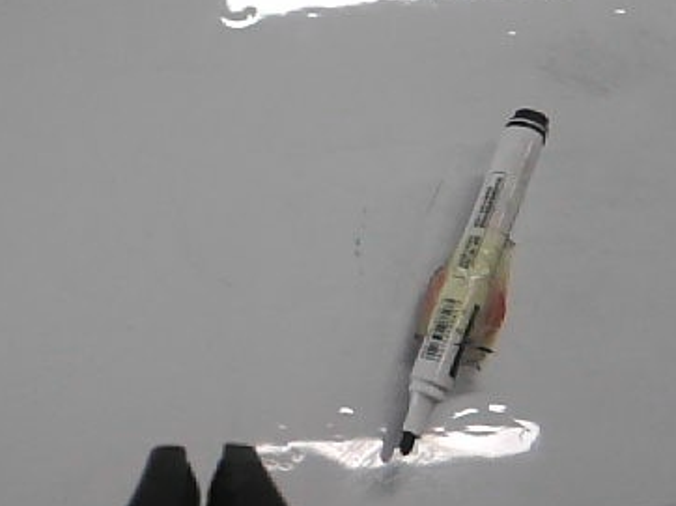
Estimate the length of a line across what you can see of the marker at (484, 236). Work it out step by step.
Physical size: about 13.2 cm
Edge pixels: (416, 441), (527, 108)
Size in the image = sqrt((527 - 416)^2 + (441 - 108)^2) = 351 px
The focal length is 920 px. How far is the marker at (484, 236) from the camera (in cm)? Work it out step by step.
Depth = focal length * physical size / size in the image = 920 * 13.2 / 351 = 34.6 cm
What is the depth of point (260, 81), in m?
0.379
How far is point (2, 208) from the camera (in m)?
0.360
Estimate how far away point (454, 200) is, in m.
0.366
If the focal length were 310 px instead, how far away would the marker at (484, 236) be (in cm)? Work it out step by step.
Depth = focal length * physical size / size in the image = 310 * 13.2 / 351 = 11.7 cm
